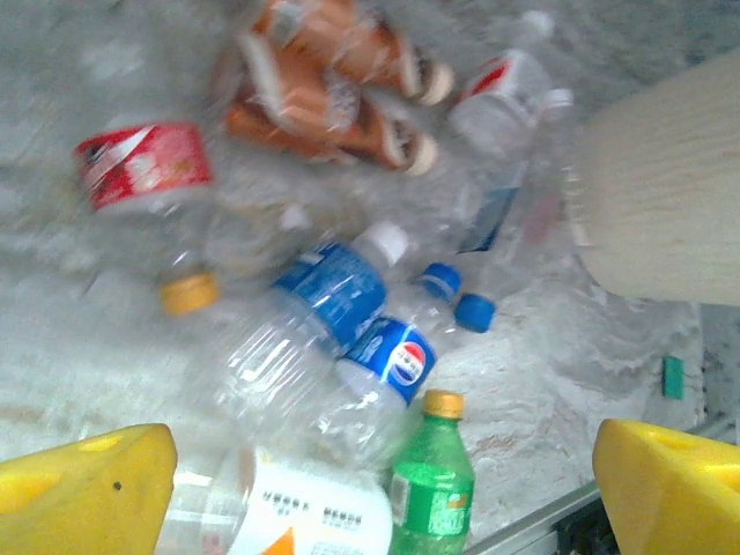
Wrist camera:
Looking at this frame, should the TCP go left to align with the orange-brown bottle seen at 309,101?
Yes
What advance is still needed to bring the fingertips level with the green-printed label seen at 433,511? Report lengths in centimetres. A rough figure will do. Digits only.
14
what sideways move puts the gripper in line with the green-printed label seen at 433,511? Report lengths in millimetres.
right by 36
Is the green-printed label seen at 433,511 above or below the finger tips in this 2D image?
Below
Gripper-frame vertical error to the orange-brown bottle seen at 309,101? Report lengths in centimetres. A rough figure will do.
up by 5
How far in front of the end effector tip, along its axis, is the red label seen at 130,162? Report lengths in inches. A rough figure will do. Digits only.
6
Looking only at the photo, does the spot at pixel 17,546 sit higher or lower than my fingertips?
Lower
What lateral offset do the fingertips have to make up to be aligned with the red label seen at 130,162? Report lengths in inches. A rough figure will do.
left by 5
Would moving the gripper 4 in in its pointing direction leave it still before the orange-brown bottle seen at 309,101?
Yes
